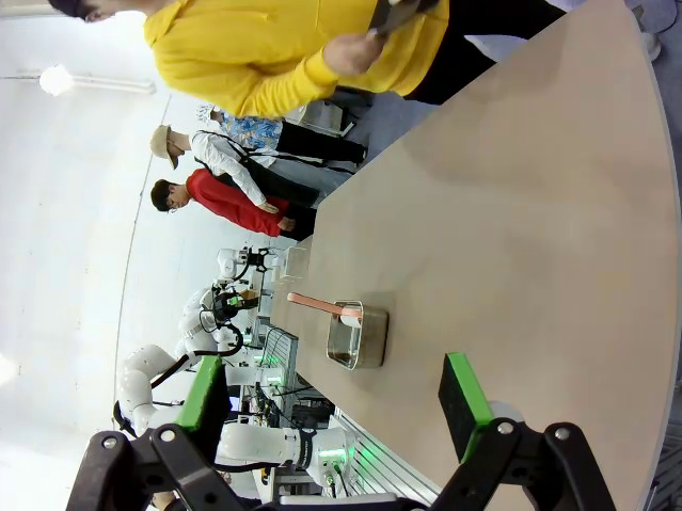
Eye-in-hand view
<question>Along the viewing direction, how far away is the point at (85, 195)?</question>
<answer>That's 3.64 m.</answer>
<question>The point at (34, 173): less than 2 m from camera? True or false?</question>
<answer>False</answer>
